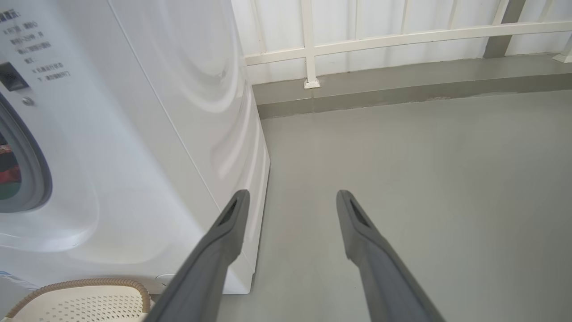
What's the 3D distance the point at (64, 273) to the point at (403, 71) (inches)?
approx. 57.8 in
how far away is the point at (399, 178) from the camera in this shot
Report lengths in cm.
approx. 67.7 cm
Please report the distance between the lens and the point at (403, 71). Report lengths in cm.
approx. 111.4 cm
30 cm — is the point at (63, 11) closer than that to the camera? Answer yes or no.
yes
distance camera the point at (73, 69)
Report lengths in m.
approx. 0.156 m
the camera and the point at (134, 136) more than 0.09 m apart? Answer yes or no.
yes
